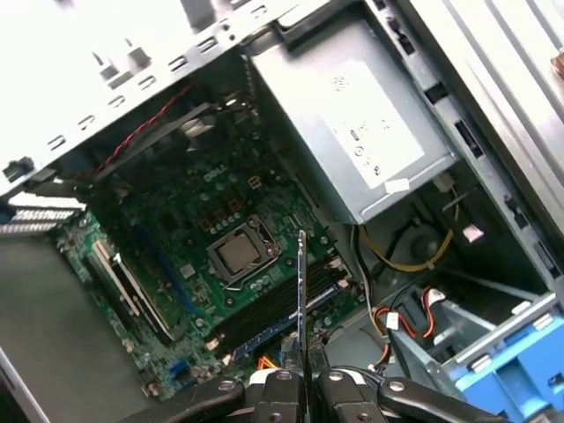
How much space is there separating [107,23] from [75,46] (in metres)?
0.043

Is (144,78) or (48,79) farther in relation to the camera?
(48,79)

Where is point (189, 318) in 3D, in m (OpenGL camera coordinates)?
(-0.096, -0.108, -0.367)

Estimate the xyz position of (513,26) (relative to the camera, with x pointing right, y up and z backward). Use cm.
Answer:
(25.8, 21.1, -38.4)

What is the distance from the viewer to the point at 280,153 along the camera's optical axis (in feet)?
1.219

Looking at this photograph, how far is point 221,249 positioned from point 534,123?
0.370 meters

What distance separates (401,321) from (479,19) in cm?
33.9

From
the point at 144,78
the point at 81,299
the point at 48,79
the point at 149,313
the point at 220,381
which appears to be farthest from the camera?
the point at 48,79

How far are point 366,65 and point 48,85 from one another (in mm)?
348

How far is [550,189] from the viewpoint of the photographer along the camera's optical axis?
0.384m

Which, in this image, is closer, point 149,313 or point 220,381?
point 220,381

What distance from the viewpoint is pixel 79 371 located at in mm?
298

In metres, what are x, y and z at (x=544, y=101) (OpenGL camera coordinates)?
(0.293, 0.127, -0.384)

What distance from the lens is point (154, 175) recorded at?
0.965ft

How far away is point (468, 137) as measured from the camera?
0.222 metres

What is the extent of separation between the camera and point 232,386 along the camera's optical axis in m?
0.106

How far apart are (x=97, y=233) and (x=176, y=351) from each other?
0.150 m

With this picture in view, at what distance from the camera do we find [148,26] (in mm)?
374

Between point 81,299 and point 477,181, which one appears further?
point 81,299

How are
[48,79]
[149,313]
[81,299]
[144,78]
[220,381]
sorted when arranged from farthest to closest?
1. [48,79]
2. [81,299]
3. [149,313]
4. [144,78]
5. [220,381]

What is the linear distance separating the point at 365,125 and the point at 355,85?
0.090 feet

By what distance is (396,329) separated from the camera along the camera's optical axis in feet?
0.959

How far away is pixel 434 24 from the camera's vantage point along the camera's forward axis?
21.4 cm
